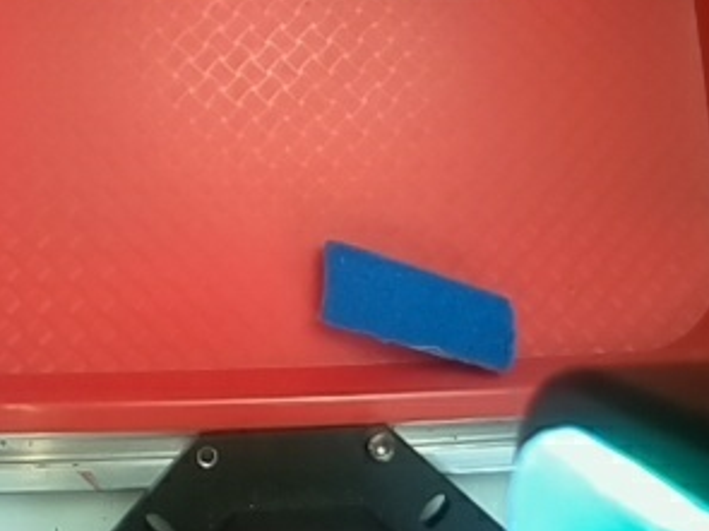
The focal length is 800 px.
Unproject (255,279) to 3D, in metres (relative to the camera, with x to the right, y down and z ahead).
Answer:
(-0.035, 0.006, 0.291)

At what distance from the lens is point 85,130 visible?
0.28m

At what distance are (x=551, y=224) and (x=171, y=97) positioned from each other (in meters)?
0.15

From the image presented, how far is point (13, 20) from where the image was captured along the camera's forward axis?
27.4cm

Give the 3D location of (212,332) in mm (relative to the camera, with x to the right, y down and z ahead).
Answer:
(-51, 25, 288)

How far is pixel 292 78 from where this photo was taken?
0.959ft

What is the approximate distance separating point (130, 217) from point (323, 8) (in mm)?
107

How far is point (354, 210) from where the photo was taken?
296mm

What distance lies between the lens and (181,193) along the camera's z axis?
28.5 centimetres

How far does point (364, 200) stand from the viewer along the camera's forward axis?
297 mm

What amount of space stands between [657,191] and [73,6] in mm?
232

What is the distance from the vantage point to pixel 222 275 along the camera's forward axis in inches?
11.35

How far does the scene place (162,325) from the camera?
0.934 ft

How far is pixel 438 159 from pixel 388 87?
3.3 cm

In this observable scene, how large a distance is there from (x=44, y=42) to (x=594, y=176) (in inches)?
8.41

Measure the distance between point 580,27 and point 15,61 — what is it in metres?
0.22

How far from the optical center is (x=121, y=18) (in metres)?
0.28

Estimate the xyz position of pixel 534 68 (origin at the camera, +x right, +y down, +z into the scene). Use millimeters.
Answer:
(69, -75, 308)
